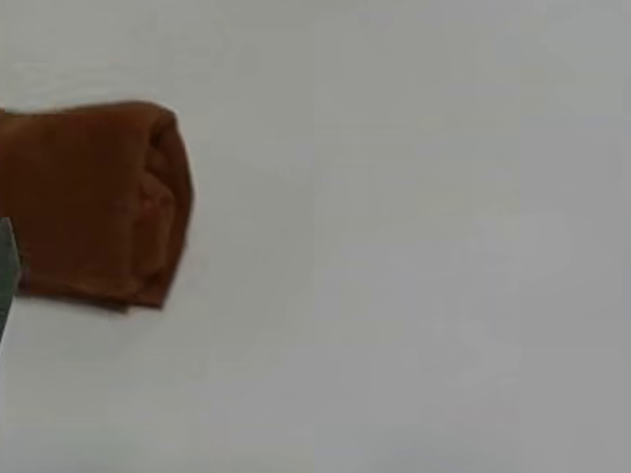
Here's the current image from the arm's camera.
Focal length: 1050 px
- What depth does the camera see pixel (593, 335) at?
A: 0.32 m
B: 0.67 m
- A
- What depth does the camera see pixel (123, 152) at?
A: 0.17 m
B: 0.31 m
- B
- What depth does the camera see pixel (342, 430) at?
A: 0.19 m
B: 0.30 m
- B
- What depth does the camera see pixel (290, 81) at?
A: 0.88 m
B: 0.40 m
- B
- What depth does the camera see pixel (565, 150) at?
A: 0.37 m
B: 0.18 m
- A
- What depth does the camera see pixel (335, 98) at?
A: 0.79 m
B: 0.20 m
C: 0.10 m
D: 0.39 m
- D
